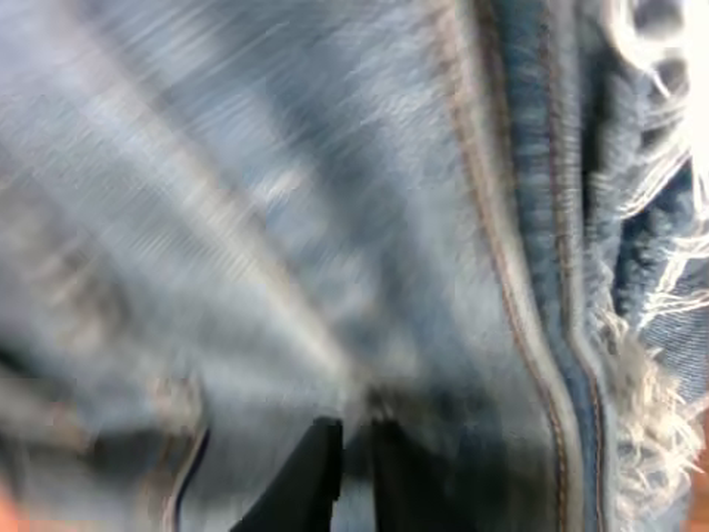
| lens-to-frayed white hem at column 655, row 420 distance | 0.096 metres |
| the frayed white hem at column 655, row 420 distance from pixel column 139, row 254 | 0.119 metres |
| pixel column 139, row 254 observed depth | 0.115 metres |
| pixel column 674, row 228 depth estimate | 0.084 metres |
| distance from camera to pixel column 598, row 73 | 0.077 metres |
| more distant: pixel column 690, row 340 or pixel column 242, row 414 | Pixel column 242, row 414 |
